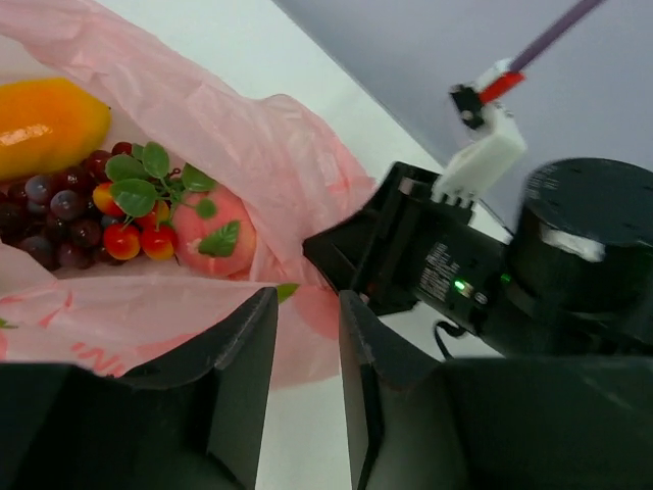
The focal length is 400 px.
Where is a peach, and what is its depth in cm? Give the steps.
Position in the image: (194, 229)
Opposite edges: (177, 237), (253, 227)
Size in pixels = sqrt((253 - 177)**2 + (237 - 227)**2) = 77 px
Real size ~ 5.4 cm
Depth = focal length * real size / size in pixels = 400 * 5.4 / 77 = 28.1 cm
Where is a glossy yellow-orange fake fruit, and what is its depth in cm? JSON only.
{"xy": [53, 123], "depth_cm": 29.0}
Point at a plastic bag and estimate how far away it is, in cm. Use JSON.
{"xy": [266, 148], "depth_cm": 30.4}
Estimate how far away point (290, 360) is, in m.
0.342
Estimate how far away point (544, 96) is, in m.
0.420
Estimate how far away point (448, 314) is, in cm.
22.7
